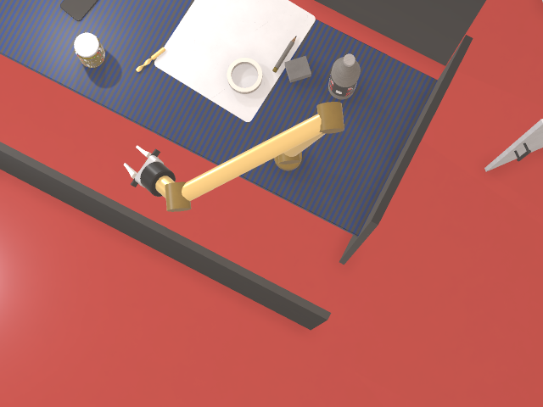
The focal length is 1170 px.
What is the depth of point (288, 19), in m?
3.345
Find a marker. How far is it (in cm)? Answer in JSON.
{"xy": [284, 55], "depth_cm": 331.9}
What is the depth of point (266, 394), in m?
3.974
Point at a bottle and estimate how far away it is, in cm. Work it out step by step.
Pixel: (344, 77)
Edge pixels: (331, 73), (357, 79)
Size in the image = sqrt((357 - 331)^2 + (79 - 73)^2) = 27 px
Real size ≈ 7.2 cm
Depth = focal length * real size / size in the image = 1170 * 7.2 / 27 = 312.0 cm
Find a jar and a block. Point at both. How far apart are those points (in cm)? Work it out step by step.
Jar: pixel (89, 50), depth ≈ 320.9 cm
Block: pixel (298, 69), depth ≈ 329.2 cm
Gap across the image ≈ 57.4 cm
Depth gap = 329.2 - 320.9 = 8.3 cm
Total distance = sqrt(gap across the image^2 + depth gap^2) = sqrt(57.4^2 + 8.3^2) = 58.0 cm
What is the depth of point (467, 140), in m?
4.094
